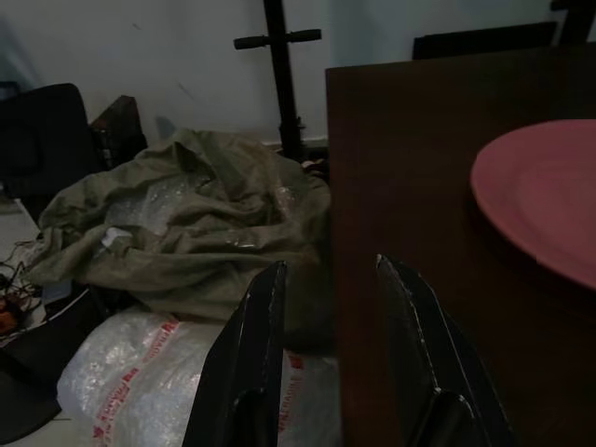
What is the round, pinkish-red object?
A plate
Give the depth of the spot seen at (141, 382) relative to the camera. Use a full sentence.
Relative to the camera, the spot seen at (141, 382) sits at a depth of 74.9 centimetres.
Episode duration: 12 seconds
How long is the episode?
The episode is 12 seconds long.
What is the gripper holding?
The gripper isn't holding anything.
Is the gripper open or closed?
The gripper is open.
